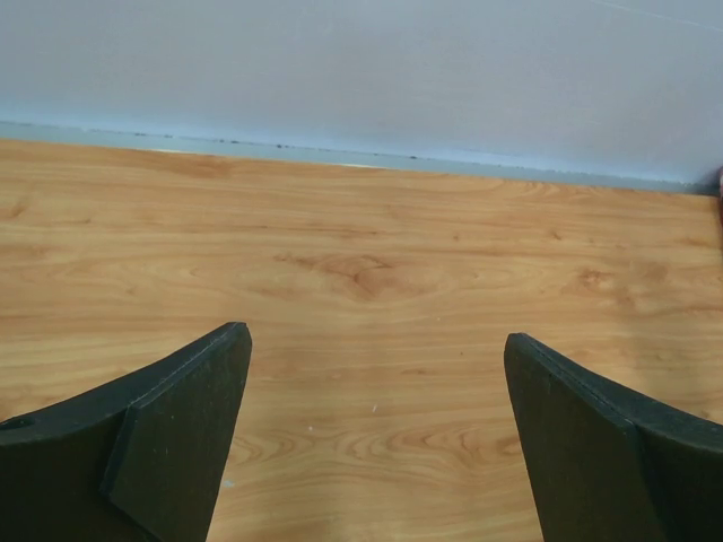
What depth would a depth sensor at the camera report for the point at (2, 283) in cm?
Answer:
43.3 centimeters
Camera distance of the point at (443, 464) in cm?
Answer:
45.9 centimeters
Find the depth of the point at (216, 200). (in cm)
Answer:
52.7 centimeters
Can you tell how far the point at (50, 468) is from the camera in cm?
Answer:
6.2 centimeters
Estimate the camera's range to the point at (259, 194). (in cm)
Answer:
54.5 centimeters
